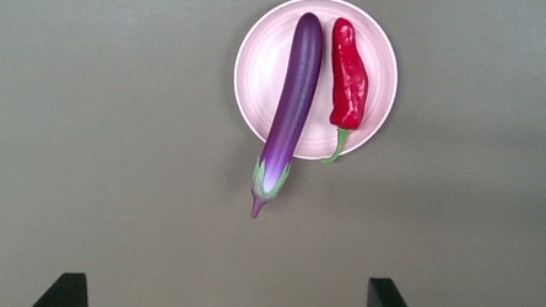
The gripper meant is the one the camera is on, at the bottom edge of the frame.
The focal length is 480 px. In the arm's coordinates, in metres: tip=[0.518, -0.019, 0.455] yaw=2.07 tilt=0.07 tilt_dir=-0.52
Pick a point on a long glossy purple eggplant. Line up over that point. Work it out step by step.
Long glossy purple eggplant: at (271, 170)
Going straight down, the gripper lands at: (268, 136)
Offset right in the image: about 0.004 m
Offset up in the image: about -0.036 m
Image right, in the arm's axes = (cos(yaw), sin(yaw)) = (cos(2.07), sin(2.07)) = (-0.479, 0.878)
Image up, in the arm's axes = (-sin(yaw), cos(yaw)) = (-0.878, -0.479)
Move = offset right * image right + offset up * image up = 0.004 * (-0.479, 0.878) + (-0.036) * (-0.878, -0.479) = (0.030, 0.021) m
Target = tip + move = (0.518, -0.019) + (0.030, 0.021) = (0.548, 0.002) m
Length of the move = sqrt(0.030^2 + 0.021^2) = 0.037 m
Already lined up (within 0.02 m)? 0.037 >= 0.02, so no
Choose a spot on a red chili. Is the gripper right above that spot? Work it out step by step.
Red chili: at (350, 77)
Going straight down, the gripper lands at: (268, 136)
Offset right in the image: about 0.098 m
Offset up in the image: about 0.066 m
Image right, in the arm's axes = (cos(yaw), sin(yaw)) = (cos(2.07), sin(2.07)) = (-0.479, 0.878)
Image up, in the arm's axes = (-sin(yaw), cos(yaw)) = (-0.878, -0.479)
Move = offset right * image right + offset up * image up = 0.098 * (-0.479, 0.878) + 0.066 * (-0.878, -0.479) = (-0.105, 0.054) m
Target = tip + move = (0.518, -0.019) + (-0.105, 0.054) = (0.413, 0.035) m
Length of the move = sqrt((-0.105)^2 + 0.054^2) = 0.118 m
Lined up (within 0.02 m)? 0.118 >= 0.02, so no
